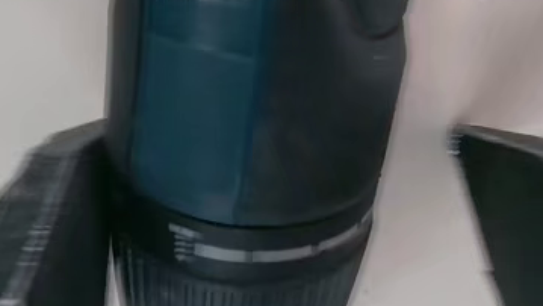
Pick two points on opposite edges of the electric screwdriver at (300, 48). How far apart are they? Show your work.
Real size ≈ 3.9 cm
Endpoints: (111, 39), (404, 53)
Size in the image = √((404 - 111)² + (53 - 39)²) = 293 px
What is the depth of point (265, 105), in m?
0.07
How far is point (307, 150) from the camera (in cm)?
7.2
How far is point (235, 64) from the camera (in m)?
0.07
